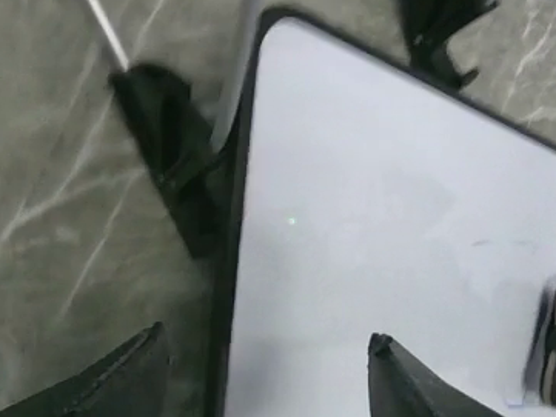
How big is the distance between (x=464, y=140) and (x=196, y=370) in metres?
0.16

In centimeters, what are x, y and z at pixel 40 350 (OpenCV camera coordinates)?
(-8.3, 5.0, 20.8)

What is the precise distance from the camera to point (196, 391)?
0.791 feet

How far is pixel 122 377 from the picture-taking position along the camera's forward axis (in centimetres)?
10.9

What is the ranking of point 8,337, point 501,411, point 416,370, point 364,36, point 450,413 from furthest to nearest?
1. point 501,411
2. point 364,36
3. point 8,337
4. point 416,370
5. point 450,413

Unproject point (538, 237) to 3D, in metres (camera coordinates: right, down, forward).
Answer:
(0.152, 0.017, 0.348)

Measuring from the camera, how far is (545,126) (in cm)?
37.9

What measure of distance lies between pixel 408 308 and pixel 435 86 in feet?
0.32

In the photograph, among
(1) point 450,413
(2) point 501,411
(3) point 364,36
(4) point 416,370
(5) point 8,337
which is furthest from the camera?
(2) point 501,411

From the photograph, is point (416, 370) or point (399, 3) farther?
point (399, 3)

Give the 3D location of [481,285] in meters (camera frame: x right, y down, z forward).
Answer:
(0.104, 0.040, 0.304)

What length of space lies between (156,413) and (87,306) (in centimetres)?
9.3

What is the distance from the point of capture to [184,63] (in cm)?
24.1

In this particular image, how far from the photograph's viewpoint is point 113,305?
0.22 m

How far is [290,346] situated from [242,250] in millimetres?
41

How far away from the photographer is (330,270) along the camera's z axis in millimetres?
225

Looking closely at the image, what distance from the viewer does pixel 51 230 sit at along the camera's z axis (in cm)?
21.1

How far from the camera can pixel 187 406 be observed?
0.783 feet

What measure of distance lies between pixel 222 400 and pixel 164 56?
0.428ft

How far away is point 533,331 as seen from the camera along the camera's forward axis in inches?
13.70

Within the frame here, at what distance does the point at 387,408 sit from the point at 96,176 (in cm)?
14.4

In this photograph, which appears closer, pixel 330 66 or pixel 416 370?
pixel 416 370

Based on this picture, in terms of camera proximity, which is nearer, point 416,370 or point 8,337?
point 416,370
